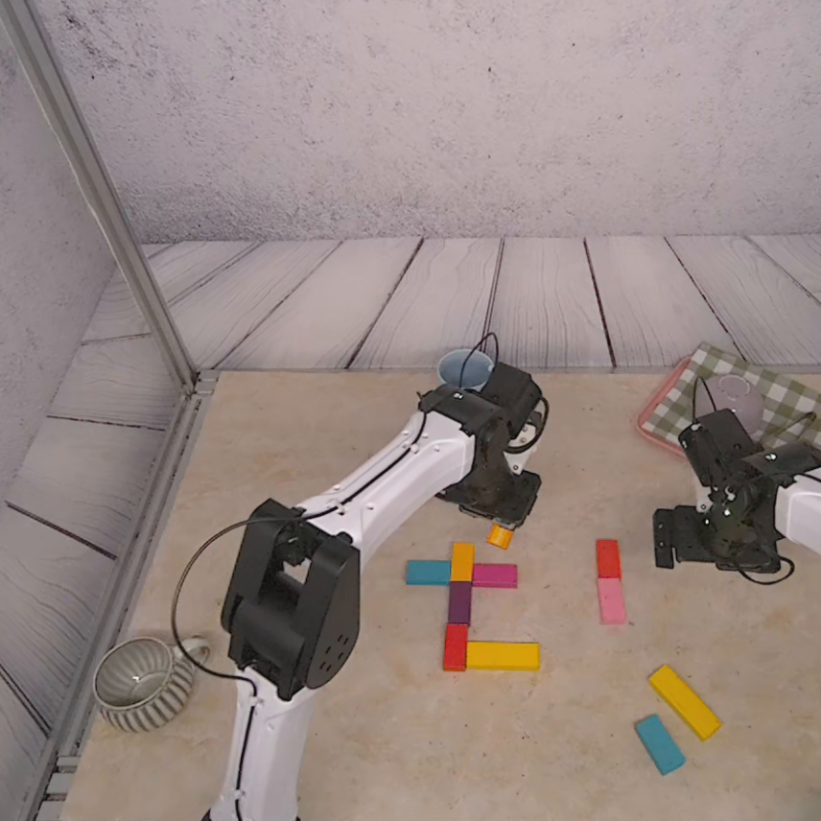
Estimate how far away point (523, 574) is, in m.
0.983
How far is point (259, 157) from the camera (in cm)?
98.1
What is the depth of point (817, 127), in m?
0.955
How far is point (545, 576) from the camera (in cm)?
98.9
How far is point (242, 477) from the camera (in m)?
1.107
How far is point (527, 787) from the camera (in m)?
0.815
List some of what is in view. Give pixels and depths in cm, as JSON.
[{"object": "red block", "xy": [455, 636], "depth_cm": 93.3}, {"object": "magenta block", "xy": [487, 575], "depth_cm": 98.4}, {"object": "teal block", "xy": [419, 571], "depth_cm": 98.1}, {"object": "orange-yellow square block", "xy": [462, 550], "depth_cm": 100.5}, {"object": "purple block", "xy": [459, 592], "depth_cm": 96.2}]
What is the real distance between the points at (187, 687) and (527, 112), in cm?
82.7
